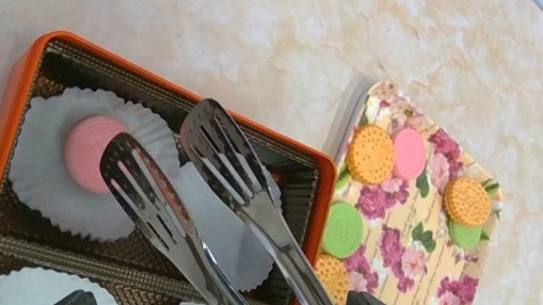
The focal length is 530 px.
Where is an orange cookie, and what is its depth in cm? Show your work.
Position in the image: (372, 149)
Edge pixels: (371, 124), (371, 183)
Size in the image = 183 − 124 = 59 px
Physical size ≈ 4.7 cm
Distance from the camera = focal length × physical size ÷ size in the image = 530 × 4.7 ÷ 59 = 42.2 cm
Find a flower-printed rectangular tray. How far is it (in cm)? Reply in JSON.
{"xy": [408, 266], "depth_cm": 47.3}
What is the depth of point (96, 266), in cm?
28.6
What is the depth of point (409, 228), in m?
0.473
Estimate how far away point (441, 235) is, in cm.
49.7
